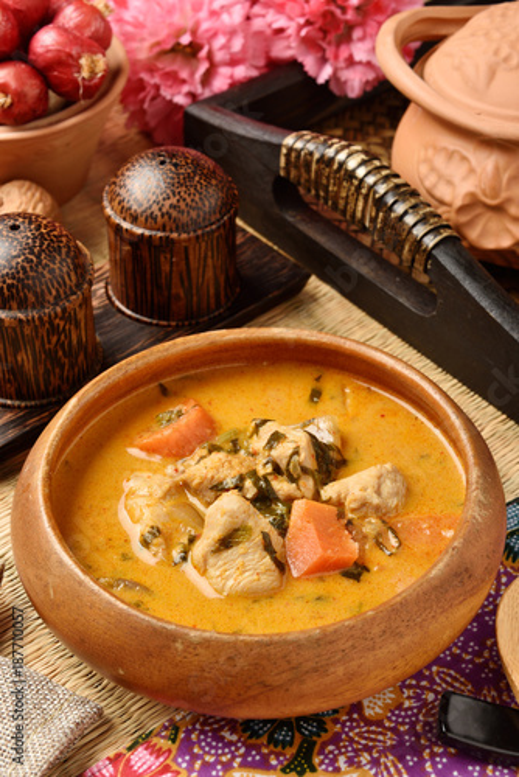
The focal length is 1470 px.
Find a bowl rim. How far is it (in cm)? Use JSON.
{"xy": [314, 337], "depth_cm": 57.2}
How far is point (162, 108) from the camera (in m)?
0.78
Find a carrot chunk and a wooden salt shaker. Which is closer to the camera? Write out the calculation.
Carrot chunk: at (317, 540), depth ≈ 50.8 cm
Wooden salt shaker: at (171, 236), depth ≈ 62.5 cm
Comparison: 50.8 < 62.5
Answer: carrot chunk
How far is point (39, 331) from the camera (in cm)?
58.8
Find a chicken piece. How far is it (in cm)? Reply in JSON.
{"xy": [240, 549], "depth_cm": 50.3}
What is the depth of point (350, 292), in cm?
69.4
